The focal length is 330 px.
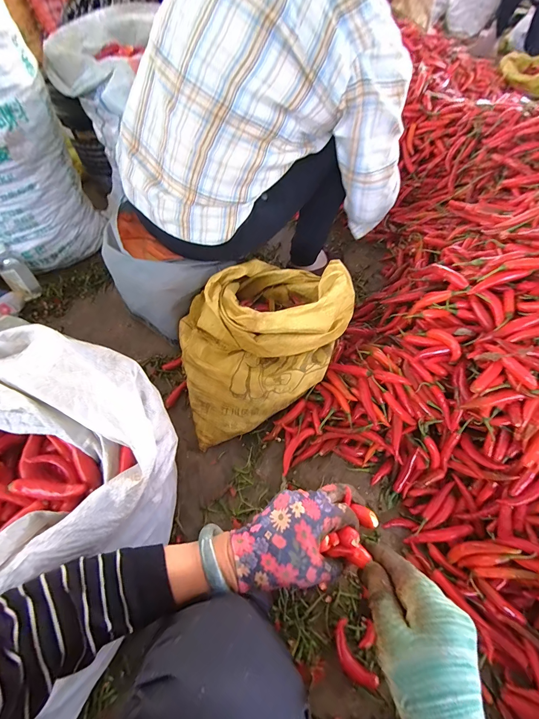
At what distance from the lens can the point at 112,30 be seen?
93.7 centimetres

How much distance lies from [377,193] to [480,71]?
4.560 ft

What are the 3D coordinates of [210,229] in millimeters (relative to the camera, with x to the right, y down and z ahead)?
(-118, -257, 655)

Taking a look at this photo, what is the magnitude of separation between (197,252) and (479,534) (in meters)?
0.86

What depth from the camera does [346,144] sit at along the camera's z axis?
0.64m

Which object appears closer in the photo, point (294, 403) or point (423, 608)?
point (423, 608)

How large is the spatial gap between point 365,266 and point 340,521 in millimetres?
909

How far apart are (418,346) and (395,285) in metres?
0.32

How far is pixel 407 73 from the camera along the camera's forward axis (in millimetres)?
583

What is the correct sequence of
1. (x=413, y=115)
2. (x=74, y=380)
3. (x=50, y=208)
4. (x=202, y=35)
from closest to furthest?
(x=74, y=380), (x=202, y=35), (x=50, y=208), (x=413, y=115)

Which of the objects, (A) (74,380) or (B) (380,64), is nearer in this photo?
(A) (74,380)

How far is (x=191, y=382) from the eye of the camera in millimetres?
751

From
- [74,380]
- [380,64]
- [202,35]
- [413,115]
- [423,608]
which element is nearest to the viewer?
[423,608]

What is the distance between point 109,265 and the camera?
0.78 m

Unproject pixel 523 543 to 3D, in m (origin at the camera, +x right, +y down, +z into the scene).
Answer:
(0.394, 0.286, 0.515)

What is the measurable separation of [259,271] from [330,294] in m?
0.24

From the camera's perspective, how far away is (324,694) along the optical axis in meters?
0.50

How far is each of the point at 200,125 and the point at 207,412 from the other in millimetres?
528

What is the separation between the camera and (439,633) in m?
0.23

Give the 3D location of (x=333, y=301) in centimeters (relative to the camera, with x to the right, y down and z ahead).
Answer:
(12.1, -11.0, 62.9)

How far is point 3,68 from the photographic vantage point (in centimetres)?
68.9

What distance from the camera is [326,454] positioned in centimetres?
70.5

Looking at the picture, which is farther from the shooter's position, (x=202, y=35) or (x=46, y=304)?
(x=46, y=304)
